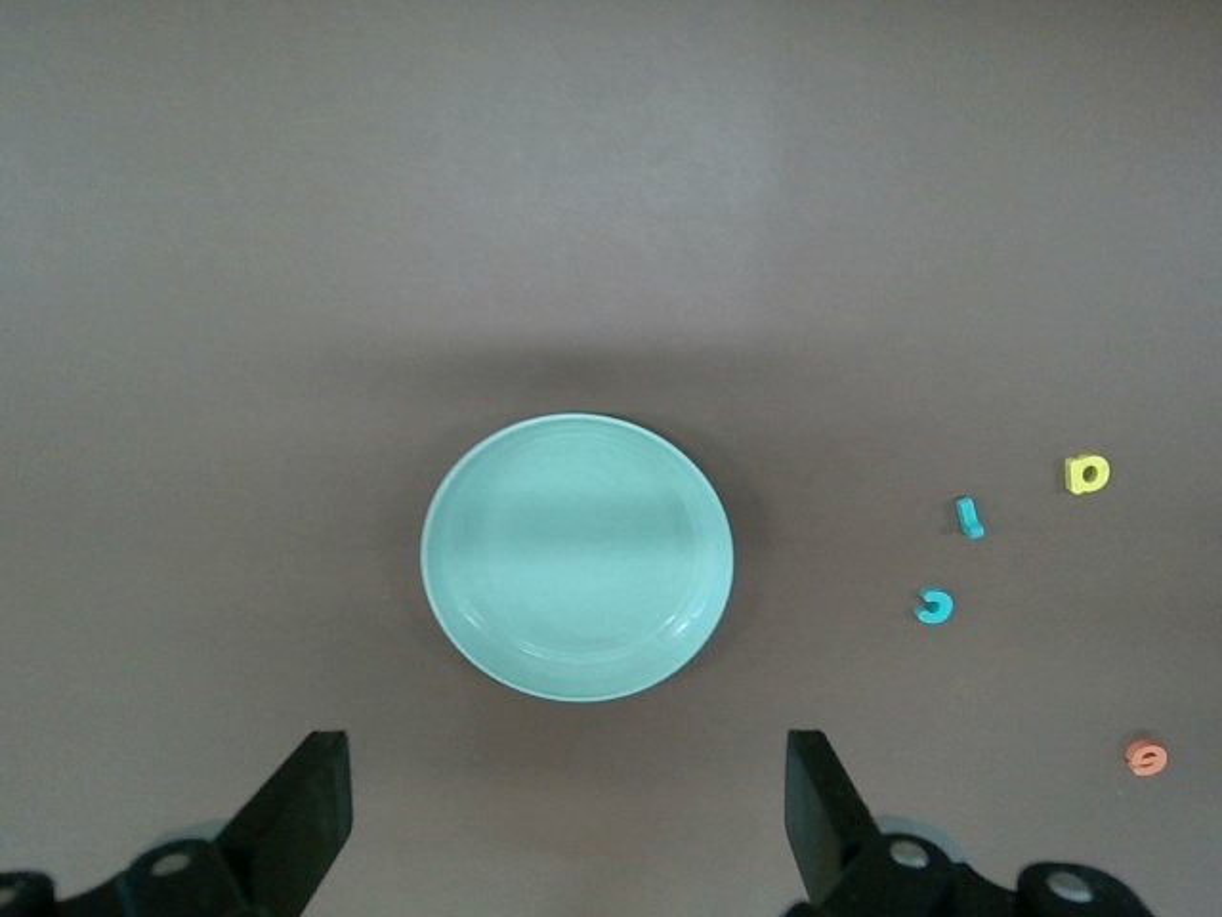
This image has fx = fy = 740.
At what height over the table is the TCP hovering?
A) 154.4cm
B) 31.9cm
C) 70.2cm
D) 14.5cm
B)

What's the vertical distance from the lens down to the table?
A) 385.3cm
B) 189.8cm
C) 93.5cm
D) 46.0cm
D)

